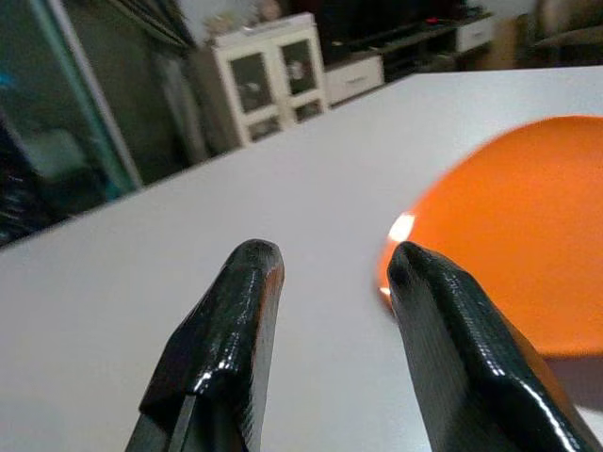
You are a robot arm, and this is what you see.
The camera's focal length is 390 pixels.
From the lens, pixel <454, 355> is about 6.3 cm away.
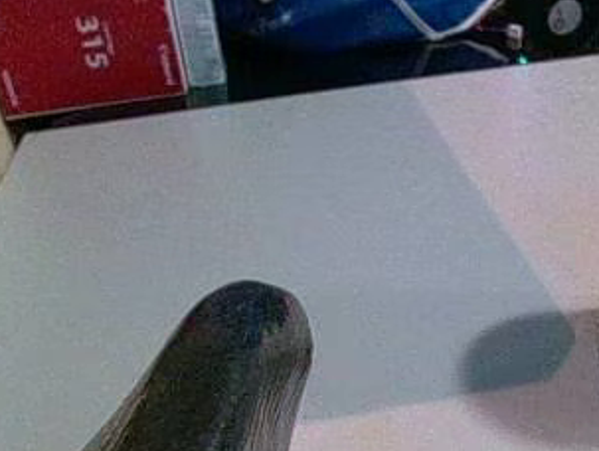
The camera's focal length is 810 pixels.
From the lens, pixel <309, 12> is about 72.9 cm away.
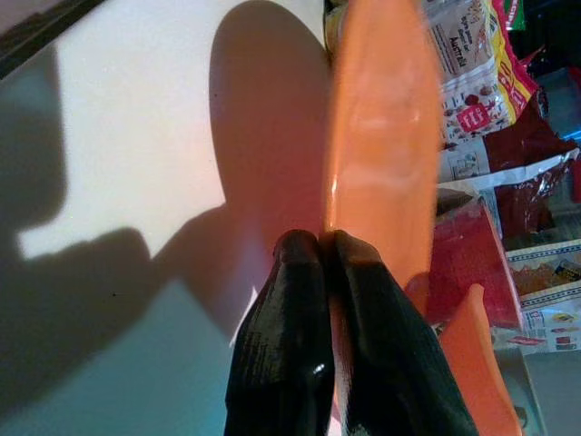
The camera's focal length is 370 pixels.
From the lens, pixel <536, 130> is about 35.1 cm away.
